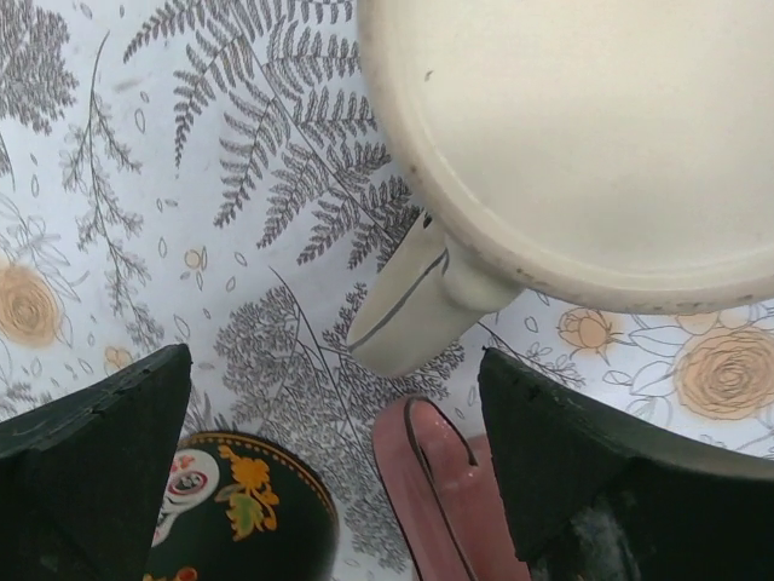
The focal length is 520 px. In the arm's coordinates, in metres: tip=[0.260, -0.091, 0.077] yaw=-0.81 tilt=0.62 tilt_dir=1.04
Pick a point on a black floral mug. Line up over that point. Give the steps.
Black floral mug: at (246, 523)
Where the gripper would land: (367, 298)
Error right in the picture ~ -0.036 m
Error up in the picture ~ -0.076 m
Picture right, in the arm's axes = (cos(yaw), sin(yaw)) = (cos(-0.81), sin(-0.81)) = (0.689, -0.724)
Picture up, in the arm's axes = (-sin(yaw), cos(yaw)) = (0.724, 0.689)
Move = error right * picture right + error up * picture up = -0.036 * (0.689, -0.724) + (-0.076) * (0.724, 0.689) = (-0.080, -0.026) m
Goal = tip + move = (0.260, -0.091) + (-0.080, -0.026) = (0.180, -0.117) m
Length of the move = sqrt((-0.080)**2 + (-0.026)**2) = 0.084 m
Lined up before moving (within 0.02 m)? 0.084 >= 0.02, so no
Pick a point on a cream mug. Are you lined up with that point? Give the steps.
Cream mug: at (617, 132)
Where the gripper would land: (367, 298)
Error right in the picture ~ 0.055 m
Error up in the picture ~ 0.061 m
Picture right, in the arm's axes = (cos(yaw), sin(yaw)) = (cos(-0.81), sin(-0.81)) = (0.689, -0.724)
Picture up, in the arm's axes = (-sin(yaw), cos(yaw)) = (0.724, 0.689)
Move = error right * picture right + error up * picture up = 0.055 * (0.689, -0.724) + 0.061 * (0.724, 0.689) = (0.082, 0.002) m
Goal = tip + move = (0.260, -0.091) + (0.082, 0.002) = (0.342, -0.089) m
Length of the move = sqrt(0.082**2 + 0.002**2) = 0.082 m
Lined up (within 0.02 m)? 0.082 >= 0.02, so no
